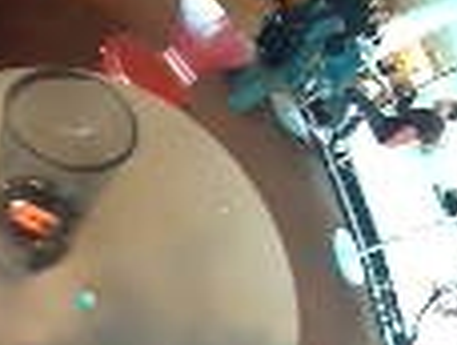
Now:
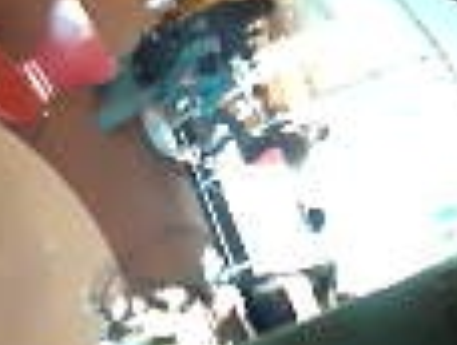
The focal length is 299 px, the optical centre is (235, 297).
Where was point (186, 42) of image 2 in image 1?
[311, 23]
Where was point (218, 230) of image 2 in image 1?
[350, 213]
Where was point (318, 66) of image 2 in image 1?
[442, 42]
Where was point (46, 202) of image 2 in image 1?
[218, 172]
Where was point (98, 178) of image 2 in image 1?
[235, 159]
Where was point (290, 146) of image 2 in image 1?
[422, 125]
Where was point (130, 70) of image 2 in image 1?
[257, 53]
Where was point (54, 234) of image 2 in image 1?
[226, 200]
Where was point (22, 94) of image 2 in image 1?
[166, 79]
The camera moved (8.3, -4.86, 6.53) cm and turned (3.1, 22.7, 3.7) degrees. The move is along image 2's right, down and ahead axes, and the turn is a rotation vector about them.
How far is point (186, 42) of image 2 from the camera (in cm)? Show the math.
In image 1: (311, 23)
Lens distortion: too large to triangulate
Depth by eye: about 169.0 cm
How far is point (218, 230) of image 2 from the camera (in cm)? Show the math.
In image 1: (350, 213)
Lens distortion: too large to triangulate
Depth by eye: about 342.4 cm
